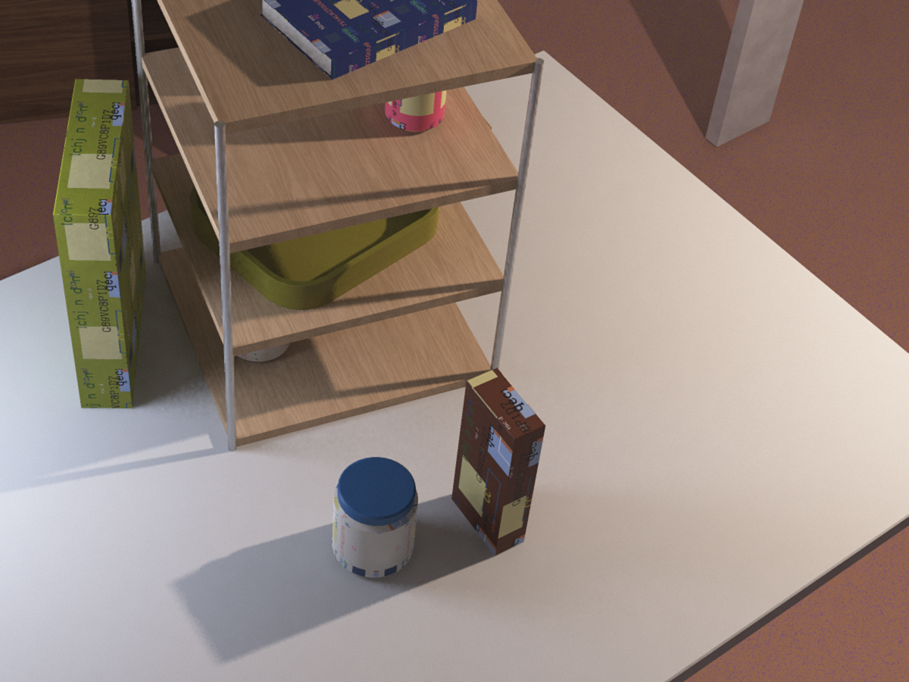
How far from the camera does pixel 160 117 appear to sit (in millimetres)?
3523

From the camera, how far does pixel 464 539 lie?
1729 millimetres

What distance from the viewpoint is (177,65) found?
1.735 meters

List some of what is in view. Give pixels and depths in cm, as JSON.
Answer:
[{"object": "jar", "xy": [374, 517], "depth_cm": 161.0}]

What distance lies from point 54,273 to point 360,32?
2.038ft

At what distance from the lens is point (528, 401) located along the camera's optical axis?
186.8 centimetres

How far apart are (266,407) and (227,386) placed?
0.116 meters

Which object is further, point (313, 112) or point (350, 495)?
point (350, 495)

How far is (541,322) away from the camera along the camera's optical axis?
6.414ft

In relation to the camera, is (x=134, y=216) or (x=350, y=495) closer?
(x=350, y=495)

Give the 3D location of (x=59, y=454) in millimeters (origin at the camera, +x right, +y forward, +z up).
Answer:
(-433, 1764, -124)

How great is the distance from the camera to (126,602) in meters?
1.644

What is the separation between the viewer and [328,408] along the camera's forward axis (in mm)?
1820

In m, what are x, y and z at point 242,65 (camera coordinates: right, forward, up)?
(-0.198, 1.504, 0.258)

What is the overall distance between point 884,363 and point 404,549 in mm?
668

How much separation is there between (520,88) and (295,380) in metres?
0.637

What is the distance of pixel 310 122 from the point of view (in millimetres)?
1689

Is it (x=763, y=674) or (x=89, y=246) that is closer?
(x=89, y=246)
